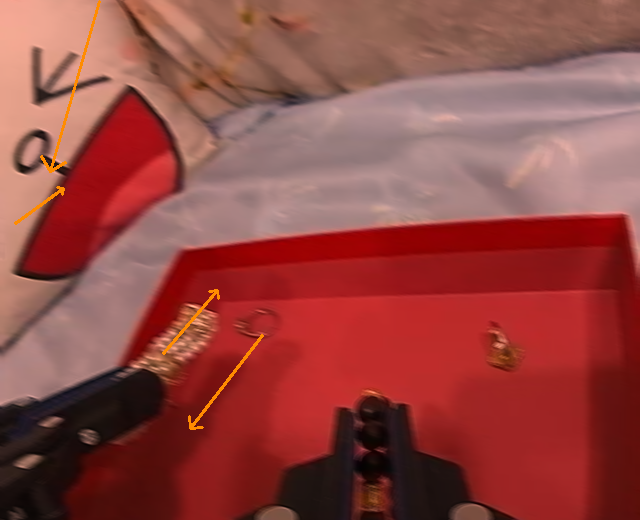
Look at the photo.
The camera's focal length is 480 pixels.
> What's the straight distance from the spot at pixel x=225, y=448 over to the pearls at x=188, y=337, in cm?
8 centimeters.
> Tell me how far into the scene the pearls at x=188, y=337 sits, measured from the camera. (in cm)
19 centimeters.
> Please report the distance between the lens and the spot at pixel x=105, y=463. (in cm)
22 centimeters.
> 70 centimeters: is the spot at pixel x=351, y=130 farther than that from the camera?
No.
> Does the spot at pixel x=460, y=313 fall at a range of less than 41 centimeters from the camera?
Yes.
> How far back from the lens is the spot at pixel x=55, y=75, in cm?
36 centimeters.
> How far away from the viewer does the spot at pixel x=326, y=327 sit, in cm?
26 centimeters.
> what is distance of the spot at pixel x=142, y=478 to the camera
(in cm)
23 centimeters.
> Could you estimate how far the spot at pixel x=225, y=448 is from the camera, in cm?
23 centimeters.
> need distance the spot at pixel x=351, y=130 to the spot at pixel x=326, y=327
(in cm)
17 centimeters.
